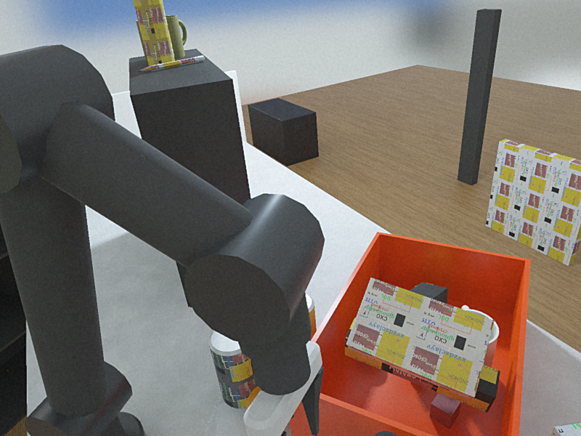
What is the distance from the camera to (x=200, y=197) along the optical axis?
30.6cm

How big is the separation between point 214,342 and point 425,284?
14.14 inches

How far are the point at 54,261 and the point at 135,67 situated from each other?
0.628m

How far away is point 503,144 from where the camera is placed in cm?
208.6

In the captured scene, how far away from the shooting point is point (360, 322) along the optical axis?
571 millimetres

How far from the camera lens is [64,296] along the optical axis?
0.382m

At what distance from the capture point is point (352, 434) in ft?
1.681

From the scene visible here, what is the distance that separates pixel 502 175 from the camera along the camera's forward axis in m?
2.145

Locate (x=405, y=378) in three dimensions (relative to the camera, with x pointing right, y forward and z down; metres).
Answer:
(0.158, 0.579, 0.219)

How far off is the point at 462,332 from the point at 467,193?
7.712ft

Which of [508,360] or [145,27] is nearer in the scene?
[508,360]

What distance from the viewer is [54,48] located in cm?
31.5

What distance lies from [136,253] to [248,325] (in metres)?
0.814

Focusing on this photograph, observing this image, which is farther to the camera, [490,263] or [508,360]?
[490,263]

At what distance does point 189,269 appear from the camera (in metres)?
0.302

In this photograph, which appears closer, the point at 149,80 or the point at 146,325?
the point at 149,80

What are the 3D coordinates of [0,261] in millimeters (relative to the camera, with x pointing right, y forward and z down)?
(-1074, 1567, 160)

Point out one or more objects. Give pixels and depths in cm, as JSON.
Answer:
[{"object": "box", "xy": [422, 337], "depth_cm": 54.7}, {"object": "block", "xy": [444, 410], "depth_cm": 57.4}, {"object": "pencil", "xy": [173, 64], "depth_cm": 82.4}]
